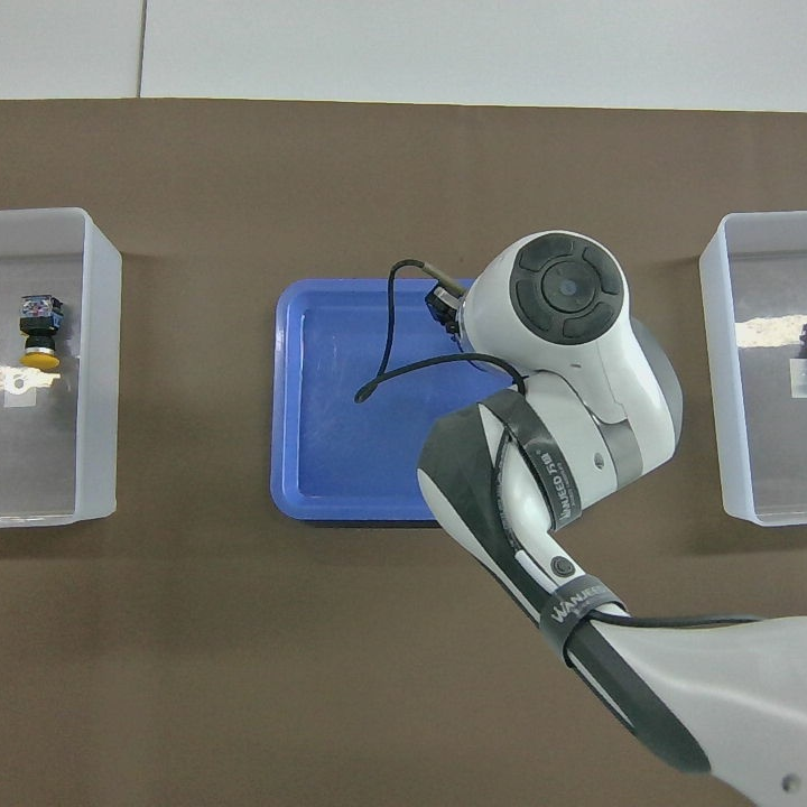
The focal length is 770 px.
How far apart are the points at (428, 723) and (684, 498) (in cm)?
37.6
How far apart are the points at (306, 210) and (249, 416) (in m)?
0.253
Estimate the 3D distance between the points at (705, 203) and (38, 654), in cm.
91.0
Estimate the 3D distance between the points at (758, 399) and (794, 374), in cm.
5.1
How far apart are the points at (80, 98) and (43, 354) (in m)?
0.326
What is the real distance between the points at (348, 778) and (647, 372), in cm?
58.6
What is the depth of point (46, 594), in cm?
84.1
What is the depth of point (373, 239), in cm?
90.6
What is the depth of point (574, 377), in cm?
48.3
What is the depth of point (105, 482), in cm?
82.7
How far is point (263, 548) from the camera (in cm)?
85.5
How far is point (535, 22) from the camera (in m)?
0.955
